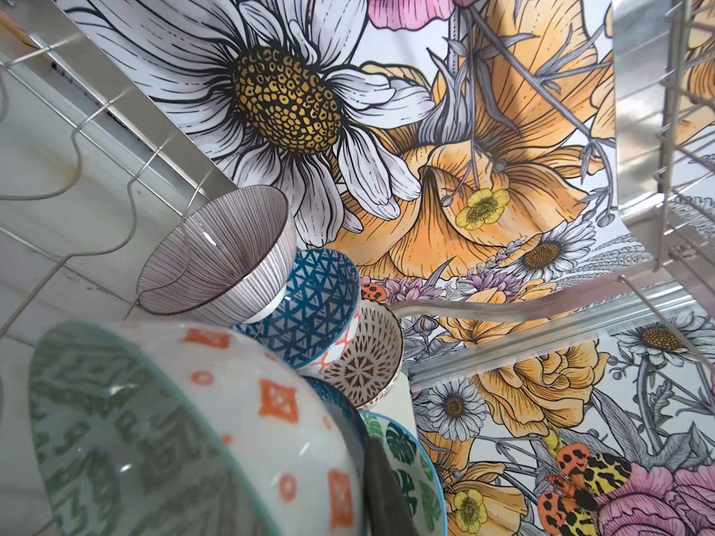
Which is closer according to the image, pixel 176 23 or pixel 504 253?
pixel 176 23

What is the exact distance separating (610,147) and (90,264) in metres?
0.481

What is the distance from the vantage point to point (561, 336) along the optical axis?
0.577m

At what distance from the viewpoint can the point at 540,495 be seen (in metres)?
0.484

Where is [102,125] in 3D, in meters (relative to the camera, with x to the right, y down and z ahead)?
(-0.180, -0.094, 0.210)

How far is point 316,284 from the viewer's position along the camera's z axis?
0.292 metres

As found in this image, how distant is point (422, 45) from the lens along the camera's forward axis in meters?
0.267

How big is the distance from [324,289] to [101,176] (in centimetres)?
18.3

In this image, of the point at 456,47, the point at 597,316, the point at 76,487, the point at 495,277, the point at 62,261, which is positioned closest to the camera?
the point at 76,487

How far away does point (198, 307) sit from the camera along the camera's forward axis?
0.155 m

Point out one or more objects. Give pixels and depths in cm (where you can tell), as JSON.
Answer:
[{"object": "held bowl", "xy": [229, 408]}, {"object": "leaf bowl", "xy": [410, 459], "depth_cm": 22.5}, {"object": "blue bowl", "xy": [317, 306], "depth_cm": 29.0}, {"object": "lattice bowl", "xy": [368, 366], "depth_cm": 27.8}, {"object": "lined bowl", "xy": [214, 259], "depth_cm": 23.8}]

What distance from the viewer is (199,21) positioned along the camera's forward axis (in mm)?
242

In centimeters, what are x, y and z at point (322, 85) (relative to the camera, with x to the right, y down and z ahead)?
(-3.2, -15.4, 28.0)

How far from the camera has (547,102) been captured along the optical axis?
1.014 feet

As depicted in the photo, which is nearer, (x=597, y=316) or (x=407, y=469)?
(x=407, y=469)

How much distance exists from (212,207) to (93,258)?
0.089 meters

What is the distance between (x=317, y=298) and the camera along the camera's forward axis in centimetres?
29.2

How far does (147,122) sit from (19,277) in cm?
14.0
